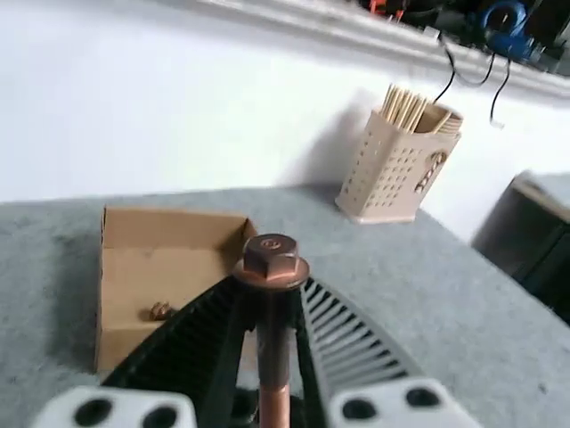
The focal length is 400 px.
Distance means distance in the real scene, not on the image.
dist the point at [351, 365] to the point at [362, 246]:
49.7 centimeters
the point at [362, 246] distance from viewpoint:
57.3 centimeters
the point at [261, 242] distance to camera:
12.1 centimeters
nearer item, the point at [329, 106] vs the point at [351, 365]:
the point at [351, 365]
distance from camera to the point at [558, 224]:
126.0 centimeters
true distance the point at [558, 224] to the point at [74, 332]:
138.8 centimeters
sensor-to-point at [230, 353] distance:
9.8 centimeters
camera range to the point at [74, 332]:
33.3 centimeters
